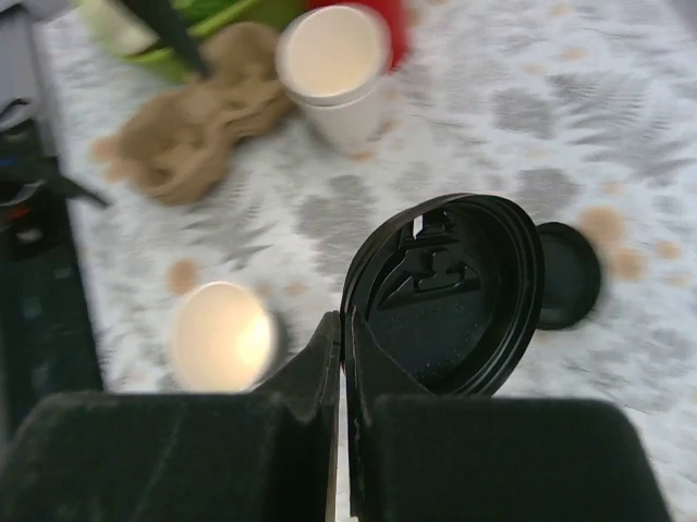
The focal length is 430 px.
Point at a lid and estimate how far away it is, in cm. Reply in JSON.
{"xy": [572, 265], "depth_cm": 37.2}
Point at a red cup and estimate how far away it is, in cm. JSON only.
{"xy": [398, 27], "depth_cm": 44.3}
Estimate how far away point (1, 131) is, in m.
0.564
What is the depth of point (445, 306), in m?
0.170
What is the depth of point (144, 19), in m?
0.207
